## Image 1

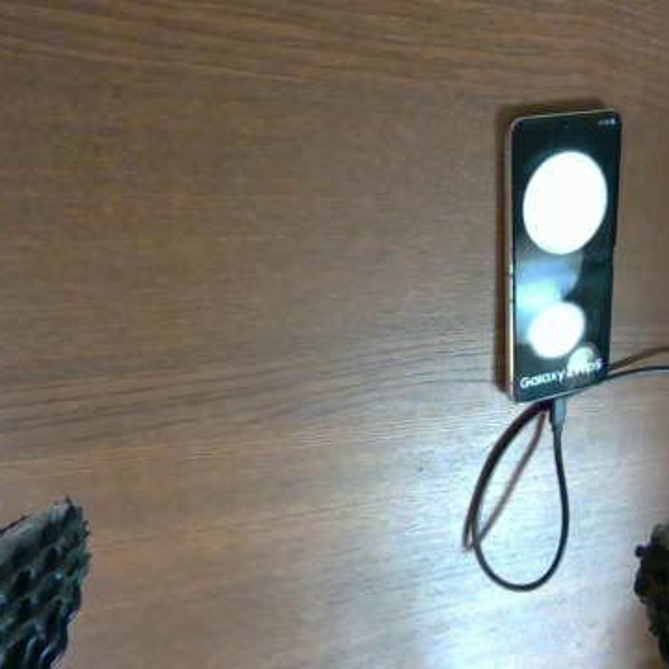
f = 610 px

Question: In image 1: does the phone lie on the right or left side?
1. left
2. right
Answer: 2

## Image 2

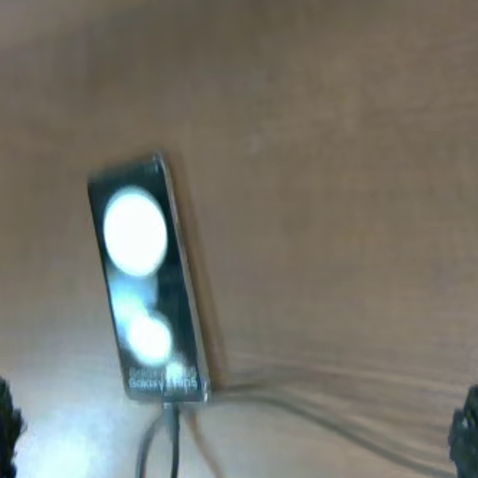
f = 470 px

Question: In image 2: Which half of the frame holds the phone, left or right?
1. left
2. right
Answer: 1

